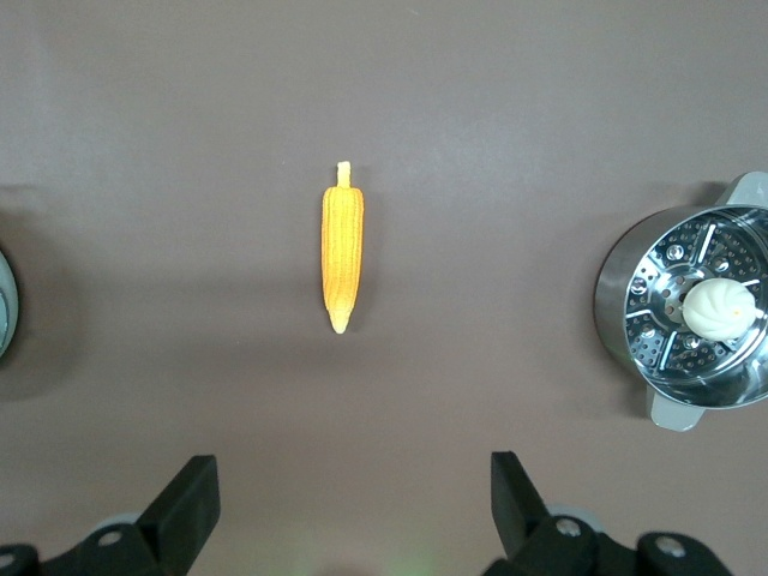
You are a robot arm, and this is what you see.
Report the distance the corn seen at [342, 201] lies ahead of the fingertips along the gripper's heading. 388 mm
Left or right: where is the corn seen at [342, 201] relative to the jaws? left
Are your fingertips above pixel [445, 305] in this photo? no
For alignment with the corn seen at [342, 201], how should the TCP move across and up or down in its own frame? 37 mm to the left, then 118 mm up
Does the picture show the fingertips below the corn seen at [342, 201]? yes
